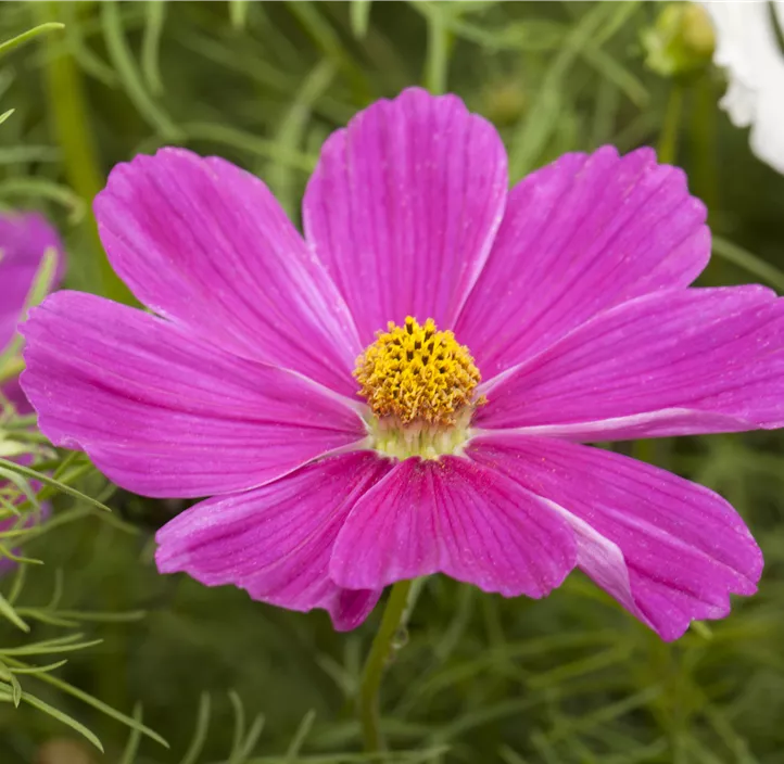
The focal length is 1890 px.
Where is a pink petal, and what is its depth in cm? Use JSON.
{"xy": [172, 403], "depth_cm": 18.0}
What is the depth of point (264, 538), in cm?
17.1
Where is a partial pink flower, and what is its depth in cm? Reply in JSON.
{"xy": [419, 371], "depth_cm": 19.3}
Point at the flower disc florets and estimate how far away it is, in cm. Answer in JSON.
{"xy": [418, 389], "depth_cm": 19.5}
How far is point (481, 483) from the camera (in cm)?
18.2
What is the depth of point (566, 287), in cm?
19.6
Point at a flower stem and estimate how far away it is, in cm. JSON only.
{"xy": [379, 663], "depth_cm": 18.0}
